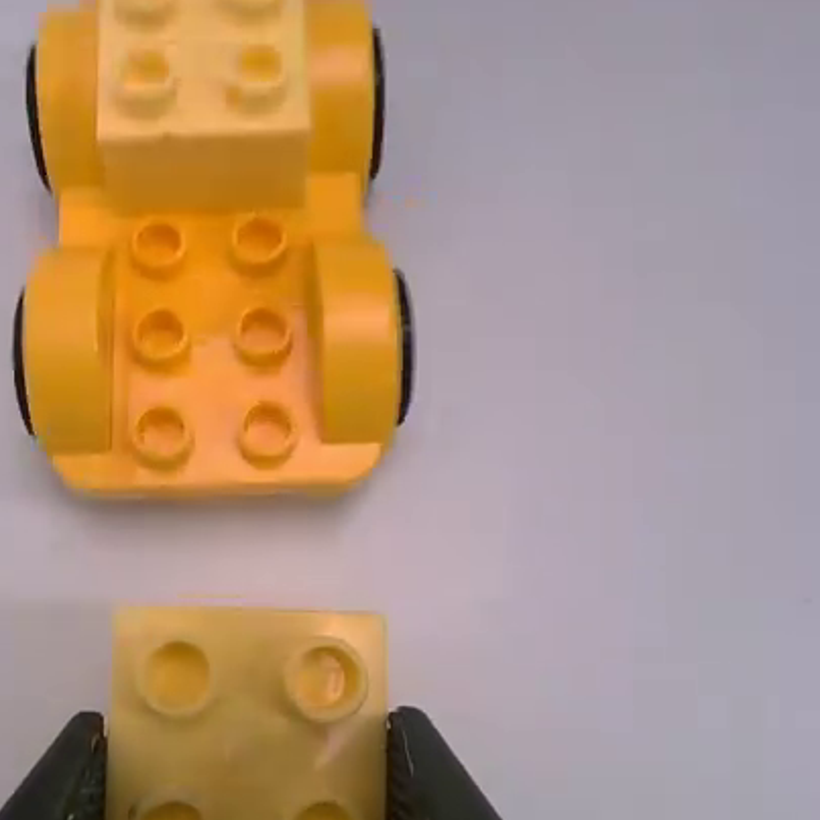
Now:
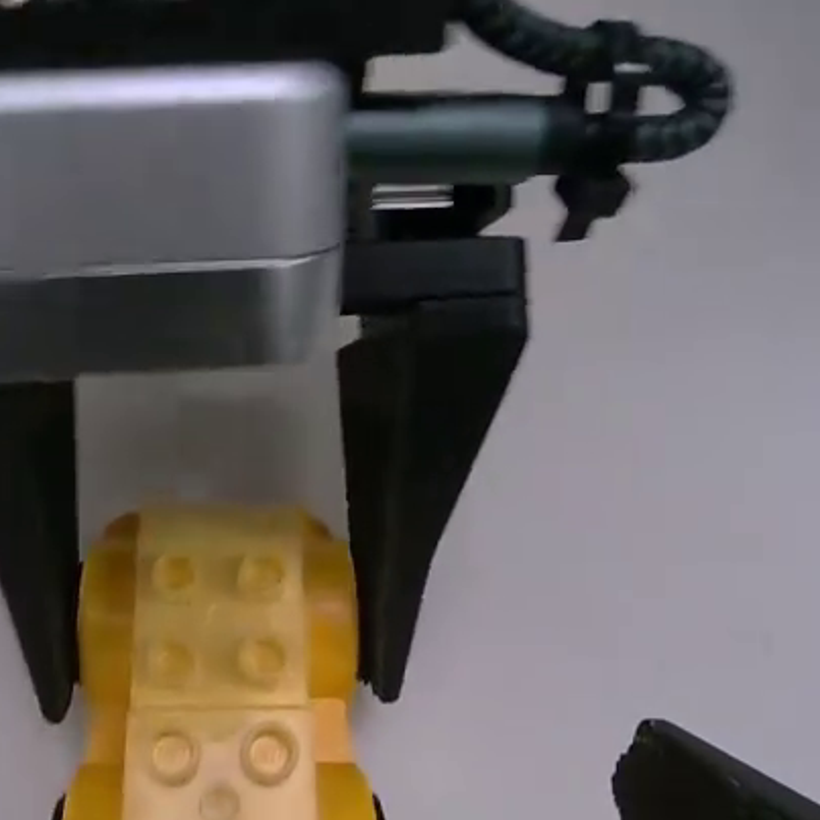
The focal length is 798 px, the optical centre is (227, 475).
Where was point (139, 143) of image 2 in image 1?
out of view
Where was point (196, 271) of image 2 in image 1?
moved
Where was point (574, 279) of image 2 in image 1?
out of view
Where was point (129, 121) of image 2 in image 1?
out of view
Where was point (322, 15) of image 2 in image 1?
moved
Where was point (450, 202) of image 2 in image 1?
out of view
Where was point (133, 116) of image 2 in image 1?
out of view
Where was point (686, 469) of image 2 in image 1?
out of view
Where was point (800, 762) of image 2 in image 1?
out of view
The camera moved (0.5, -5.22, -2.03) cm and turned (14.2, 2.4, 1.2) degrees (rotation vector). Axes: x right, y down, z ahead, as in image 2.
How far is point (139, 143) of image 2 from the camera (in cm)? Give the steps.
Match in image 1: out of view, so can't triangulate
Estimated depth ≈ 6.0 cm
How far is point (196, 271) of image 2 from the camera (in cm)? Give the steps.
Match in image 1: it moved, so can't triangulate
Estimated depth ≈ 6.4 cm
